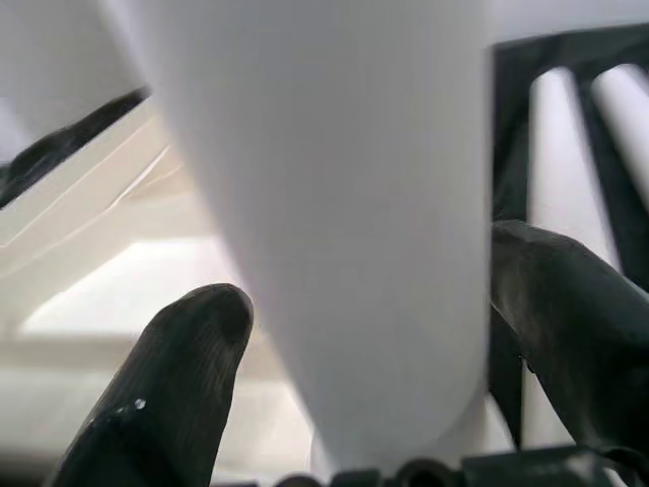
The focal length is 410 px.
Input: Report the depth value at the surface at (582, 355).
Output: 6.3 centimetres, roughly.
Input: At what distance from the camera does the surface at (590, 282) appear?
Output: I'd say 6.6 centimetres.
Input: For this image, determine the depth of the surface at (582, 268).
Output: 6.9 centimetres or so.
Input: What's the camera's distance to the surface at (191, 402)?
Output: Maybe 6.7 centimetres.
